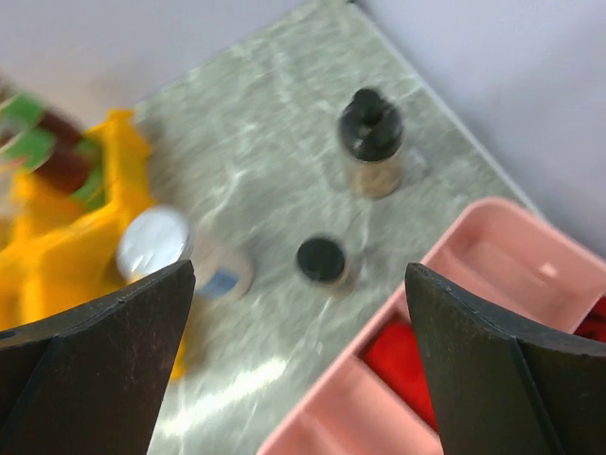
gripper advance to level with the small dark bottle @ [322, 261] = 9 cm
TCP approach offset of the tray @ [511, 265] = 10 cm
